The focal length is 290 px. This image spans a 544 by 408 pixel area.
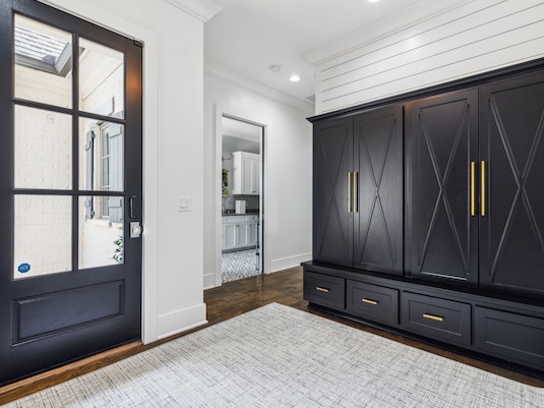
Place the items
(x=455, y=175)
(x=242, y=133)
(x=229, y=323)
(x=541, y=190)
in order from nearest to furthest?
(x=541, y=190) < (x=455, y=175) < (x=229, y=323) < (x=242, y=133)

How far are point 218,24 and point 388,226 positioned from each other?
2.65m

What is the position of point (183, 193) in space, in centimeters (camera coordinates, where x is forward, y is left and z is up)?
(257, 78, 9)

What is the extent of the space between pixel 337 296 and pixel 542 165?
190 centimetres

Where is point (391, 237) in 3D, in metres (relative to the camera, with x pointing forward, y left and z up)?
(2.65, -1.08, -0.30)

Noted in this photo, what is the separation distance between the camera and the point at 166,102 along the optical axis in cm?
246

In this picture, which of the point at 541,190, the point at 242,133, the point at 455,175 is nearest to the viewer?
the point at 541,190

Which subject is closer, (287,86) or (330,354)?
(330,354)

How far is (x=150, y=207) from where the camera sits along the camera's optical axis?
2344 mm

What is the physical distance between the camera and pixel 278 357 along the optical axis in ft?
7.05

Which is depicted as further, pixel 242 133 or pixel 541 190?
pixel 242 133

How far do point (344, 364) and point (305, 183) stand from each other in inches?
147

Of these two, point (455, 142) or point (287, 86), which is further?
point (287, 86)

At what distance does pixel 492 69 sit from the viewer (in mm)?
2331

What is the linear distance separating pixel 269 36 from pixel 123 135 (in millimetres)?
1991

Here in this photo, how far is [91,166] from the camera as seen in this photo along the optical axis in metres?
2.08

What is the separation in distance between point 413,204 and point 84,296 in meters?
2.66

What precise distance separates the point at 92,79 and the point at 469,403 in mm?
3173

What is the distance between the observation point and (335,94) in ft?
11.0

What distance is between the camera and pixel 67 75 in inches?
77.4

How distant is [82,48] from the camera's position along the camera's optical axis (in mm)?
2049

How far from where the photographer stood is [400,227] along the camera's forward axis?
260cm

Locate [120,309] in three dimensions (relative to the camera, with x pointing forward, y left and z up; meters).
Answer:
(2.23, 1.17, -0.81)
